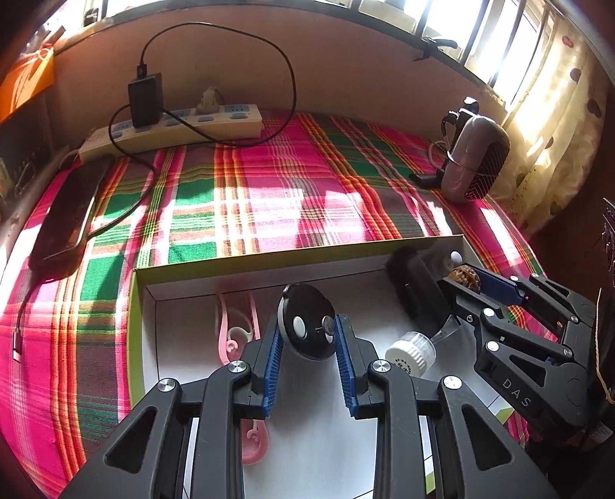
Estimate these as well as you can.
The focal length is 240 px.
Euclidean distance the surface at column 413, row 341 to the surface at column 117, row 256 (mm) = 208
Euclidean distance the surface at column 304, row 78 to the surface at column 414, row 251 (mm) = 346
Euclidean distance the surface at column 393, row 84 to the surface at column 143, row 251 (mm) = 476
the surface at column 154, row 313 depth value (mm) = 117
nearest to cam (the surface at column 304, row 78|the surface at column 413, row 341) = surface at column 413, row 341
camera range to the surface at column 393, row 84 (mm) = 337
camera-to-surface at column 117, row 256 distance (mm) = 135
